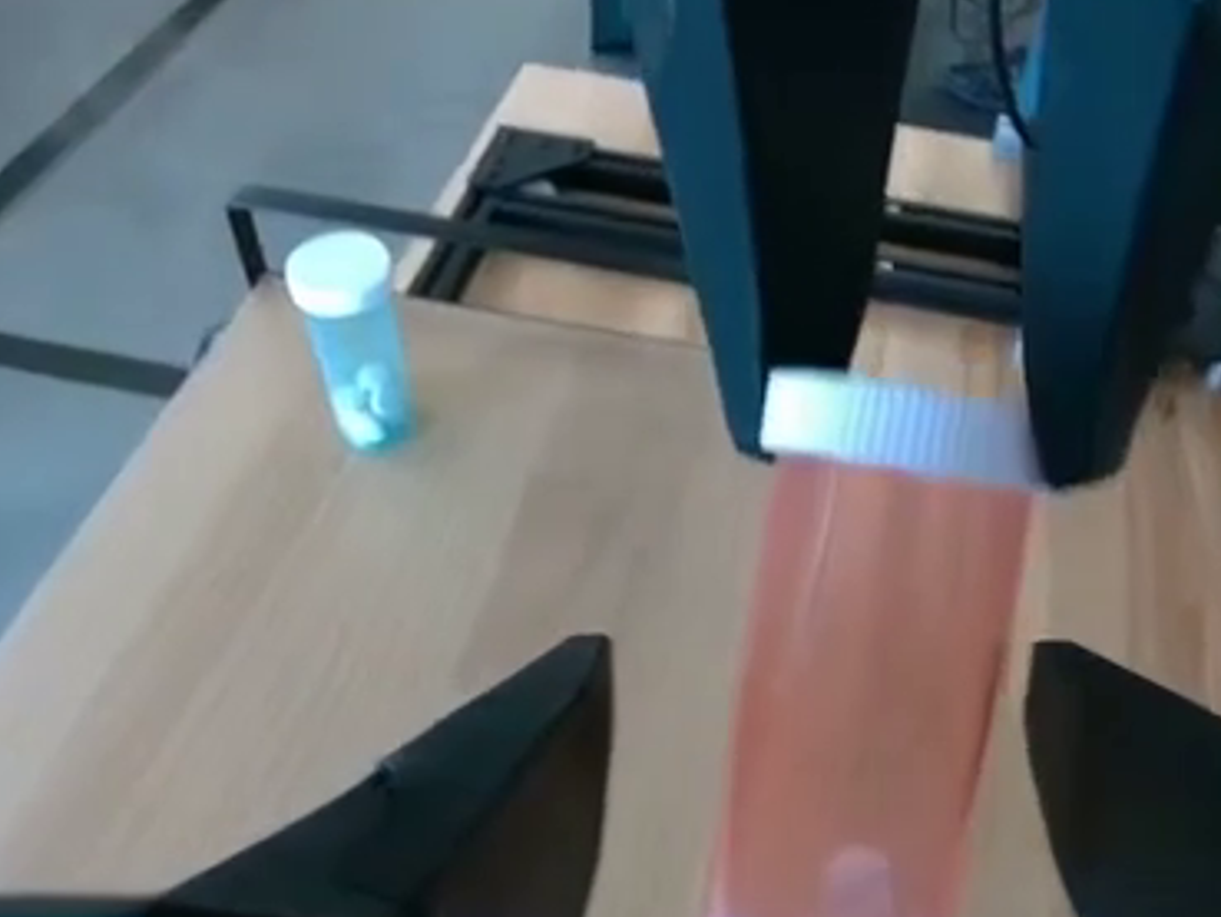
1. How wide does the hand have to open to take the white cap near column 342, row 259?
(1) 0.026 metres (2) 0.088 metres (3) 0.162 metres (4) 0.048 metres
(1) 0.026 metres
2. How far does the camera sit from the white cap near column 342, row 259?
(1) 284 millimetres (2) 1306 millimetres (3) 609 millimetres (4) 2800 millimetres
(1) 284 millimetres
